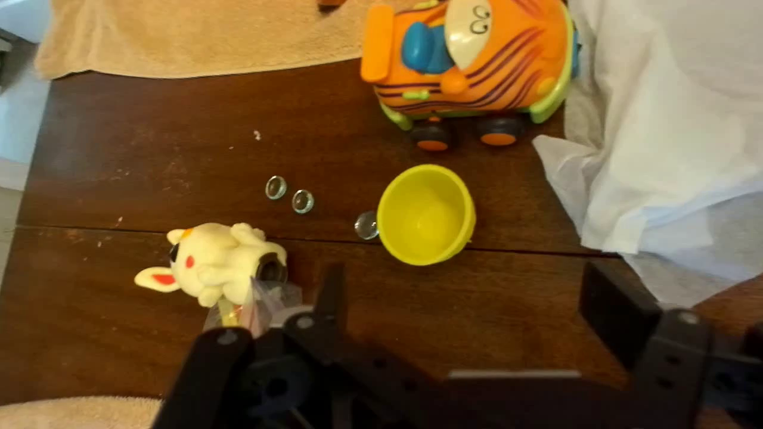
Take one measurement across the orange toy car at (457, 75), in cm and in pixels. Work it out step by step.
Real size ≈ 12.0 cm
Edge pixels: (361, 75), (571, 75)
Size in the image = 571 − 361 = 210 px
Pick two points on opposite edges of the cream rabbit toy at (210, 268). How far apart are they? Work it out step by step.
Real size ≈ 6.3 cm
Edge pixels: (210, 223), (210, 306)
Size in the image = 306 − 223 = 83 px
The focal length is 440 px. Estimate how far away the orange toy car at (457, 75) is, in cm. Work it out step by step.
Distance = focal length × real size / size in the image = 440 × 12.0 / 210 = 25.1 cm
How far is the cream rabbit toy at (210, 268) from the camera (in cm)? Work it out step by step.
Distance = focal length × real size / size in the image = 440 × 6.3 / 83 = 33.4 cm
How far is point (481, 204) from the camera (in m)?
0.278
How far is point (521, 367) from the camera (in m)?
0.248
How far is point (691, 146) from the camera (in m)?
0.197
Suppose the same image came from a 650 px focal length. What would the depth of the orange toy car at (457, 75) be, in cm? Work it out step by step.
Distance = focal length × real size / size in the image = 650 × 12.0 / 210 = 37.1 cm
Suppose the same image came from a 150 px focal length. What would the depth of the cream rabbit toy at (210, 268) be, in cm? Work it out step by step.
Distance = focal length × real size / size in the image = 150 × 6.3 / 83 = 11.4 cm
